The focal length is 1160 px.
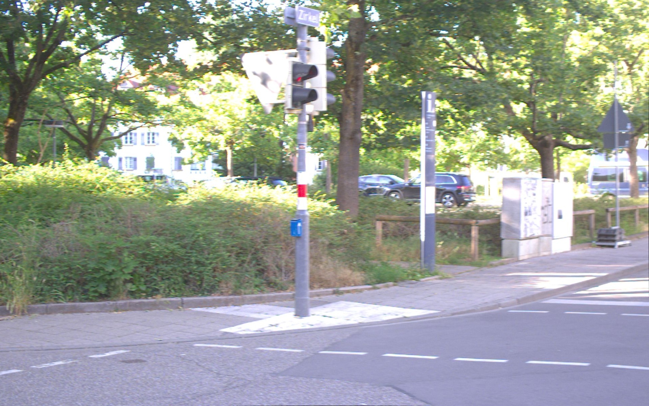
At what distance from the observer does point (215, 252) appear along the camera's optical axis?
14.0 m

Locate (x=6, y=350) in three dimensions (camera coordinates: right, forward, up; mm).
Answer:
(-3050, 11182, -1452)

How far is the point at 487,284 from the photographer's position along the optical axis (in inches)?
656

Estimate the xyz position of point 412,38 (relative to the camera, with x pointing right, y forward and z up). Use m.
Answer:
(1.91, 24.41, 3.36)

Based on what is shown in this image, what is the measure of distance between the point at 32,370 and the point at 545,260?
42.2 ft

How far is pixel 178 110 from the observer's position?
4004cm

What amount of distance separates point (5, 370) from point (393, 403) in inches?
144

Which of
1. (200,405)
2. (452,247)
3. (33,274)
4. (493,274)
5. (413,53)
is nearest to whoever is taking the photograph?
(200,405)

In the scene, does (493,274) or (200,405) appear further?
(493,274)

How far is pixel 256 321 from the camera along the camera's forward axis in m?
12.9

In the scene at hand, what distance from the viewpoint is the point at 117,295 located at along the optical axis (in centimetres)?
1348

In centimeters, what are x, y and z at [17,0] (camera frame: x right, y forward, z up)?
(-693, 2635, 447)

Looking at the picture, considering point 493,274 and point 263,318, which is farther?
point 493,274

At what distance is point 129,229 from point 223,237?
3.75 feet

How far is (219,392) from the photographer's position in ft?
28.4

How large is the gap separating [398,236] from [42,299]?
33.0ft

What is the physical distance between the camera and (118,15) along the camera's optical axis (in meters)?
26.8

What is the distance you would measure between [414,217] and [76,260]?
8.61m

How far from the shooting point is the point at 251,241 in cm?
1453

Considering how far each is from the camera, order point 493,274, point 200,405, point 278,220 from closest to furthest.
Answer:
point 200,405
point 278,220
point 493,274

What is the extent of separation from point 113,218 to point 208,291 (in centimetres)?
154

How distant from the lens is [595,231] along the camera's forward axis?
27685 mm

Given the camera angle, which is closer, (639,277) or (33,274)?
(33,274)
